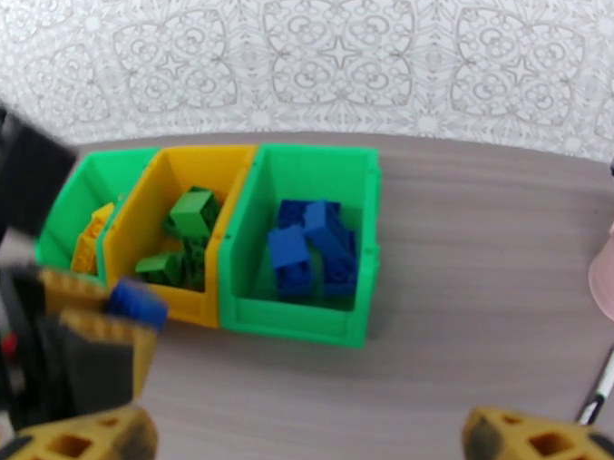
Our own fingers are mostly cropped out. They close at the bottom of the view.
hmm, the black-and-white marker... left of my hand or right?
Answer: Looks like right.
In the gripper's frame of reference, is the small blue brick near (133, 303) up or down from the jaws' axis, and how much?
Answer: It's 1.1 in down.
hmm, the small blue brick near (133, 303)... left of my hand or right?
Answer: Looks like left.
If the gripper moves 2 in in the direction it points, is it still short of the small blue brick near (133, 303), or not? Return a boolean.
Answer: true
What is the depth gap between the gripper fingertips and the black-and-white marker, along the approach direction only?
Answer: 4.6 in.
